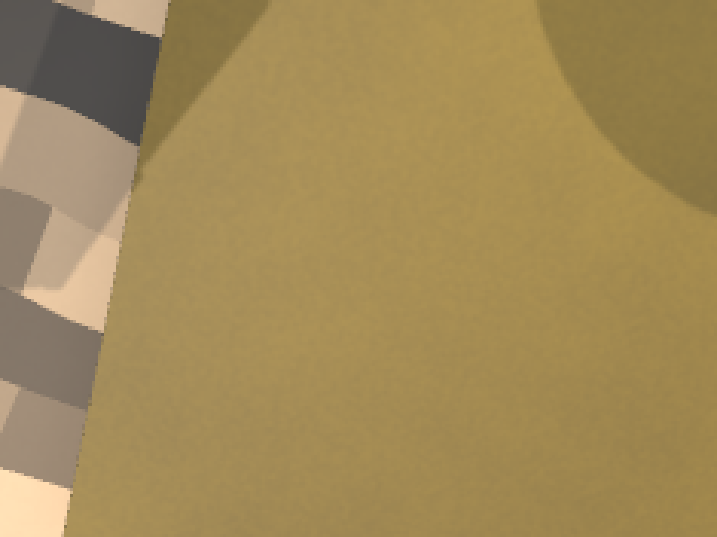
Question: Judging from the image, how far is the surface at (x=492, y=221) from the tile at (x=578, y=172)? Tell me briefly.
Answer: About 0.9 centimeters apart.

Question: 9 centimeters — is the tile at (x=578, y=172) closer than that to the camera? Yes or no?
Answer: no

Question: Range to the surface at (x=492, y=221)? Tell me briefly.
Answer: 14.0 centimeters from the camera.

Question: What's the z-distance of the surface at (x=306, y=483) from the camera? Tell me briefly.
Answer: The surface at (x=306, y=483) sits about 14.8 centimeters away.

